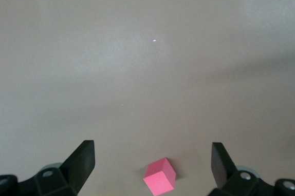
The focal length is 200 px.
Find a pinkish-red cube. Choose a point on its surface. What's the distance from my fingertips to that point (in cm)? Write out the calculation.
Where the fingertips would meet: pixel (153, 152), depth ≈ 16.4 cm
Pinkish-red cube: pixel (159, 176), depth ≈ 51.2 cm
Forward = object depth − fingertip depth = 51.2 − 16.4 = 34.8 cm
Right of the fingertips ≈ -0.6 cm
Down from the fingertips ≈ 19.5 cm
Total distance = √(forward² + right² + down²) = √(34.8² + (-0.6)² + 19.5²) = 39.9 cm
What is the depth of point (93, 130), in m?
0.578
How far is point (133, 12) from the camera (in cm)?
50.6
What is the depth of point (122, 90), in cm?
54.5
